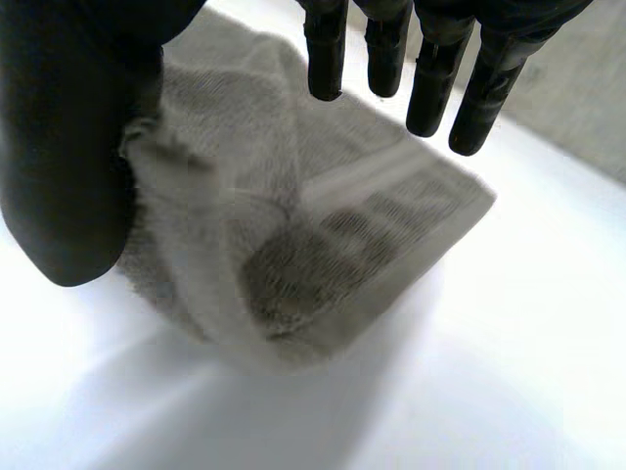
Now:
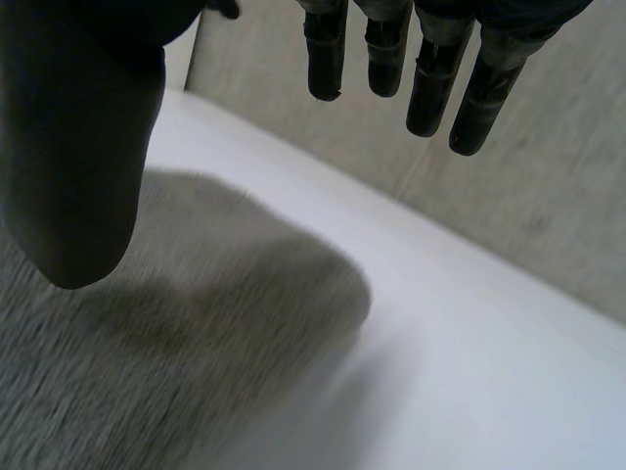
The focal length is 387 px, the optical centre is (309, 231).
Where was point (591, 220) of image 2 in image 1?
[583, 69]
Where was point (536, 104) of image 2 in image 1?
out of view
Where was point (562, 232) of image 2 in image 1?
[555, 82]
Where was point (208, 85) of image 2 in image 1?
out of view
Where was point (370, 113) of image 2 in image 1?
out of view
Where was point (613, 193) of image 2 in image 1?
[610, 38]
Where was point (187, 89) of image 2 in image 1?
out of view
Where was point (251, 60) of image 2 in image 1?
out of view
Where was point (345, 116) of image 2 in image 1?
out of view
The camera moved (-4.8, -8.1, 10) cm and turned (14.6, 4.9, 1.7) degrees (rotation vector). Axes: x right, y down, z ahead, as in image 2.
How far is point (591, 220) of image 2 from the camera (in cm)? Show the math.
Same point in image 1: (583, 69)
Lens distortion: small
Corrected for the turn = (583, 69) rotated by (-14.6, -4.9, -1.7) degrees = (517, 175)
Parallax in x = 517 - 591 = -74 px
Pixels from centre = 517 - 309 = 208 px
Depth = (focal length · move right - pixels from centre · move ahead) / parallax = (387 · (-4.8) - 208 · 10) / (-74) = (-1857.6 - 2080) / (-74) = -3937.6 / (-74) = 53.2 cm
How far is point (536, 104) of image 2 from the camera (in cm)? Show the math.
Same point in image 1: out of view, so can't triangulate
Depth by eye ≈ 54.5 cm
